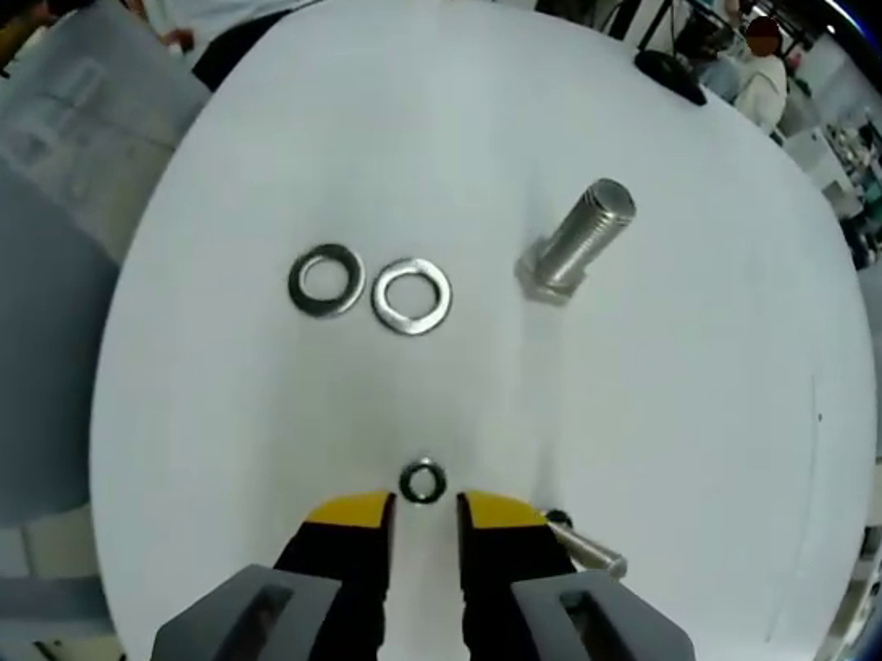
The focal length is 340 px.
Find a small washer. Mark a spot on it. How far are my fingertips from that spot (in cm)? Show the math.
Where the fingertips would meet: pixel (423, 500), depth ≈ 12.5 cm
Small washer: pixel (411, 267), depth ≈ 15.1 cm
Forward = object depth − fingertip depth = 15.1 − 12.5 = 2.6 cm
Right of the fingertips ≈ -0.5 cm
Down from the fingertips ≈ -9.6 cm
Straight-line distance = √(forward² + right² + down²) = √(2.6² + (-0.5)² + (-9.6)²) = 10.0 cm
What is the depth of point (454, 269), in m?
0.153
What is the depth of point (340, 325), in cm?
14.5
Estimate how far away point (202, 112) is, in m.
0.185
